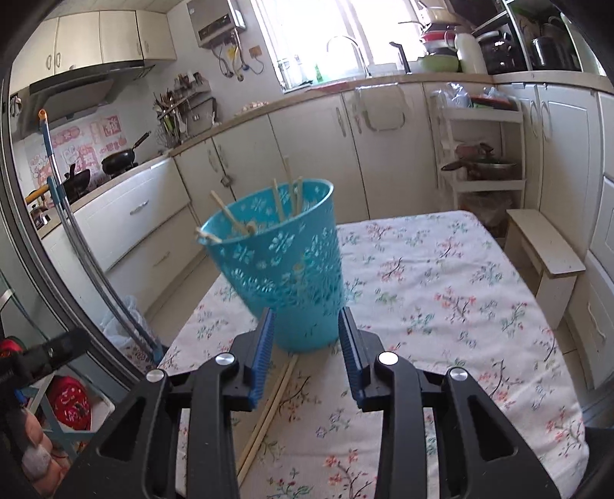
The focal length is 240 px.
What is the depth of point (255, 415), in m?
0.194
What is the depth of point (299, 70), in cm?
126.7
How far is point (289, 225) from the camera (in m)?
0.164
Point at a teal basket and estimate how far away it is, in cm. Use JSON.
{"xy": [284, 265], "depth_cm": 17.9}
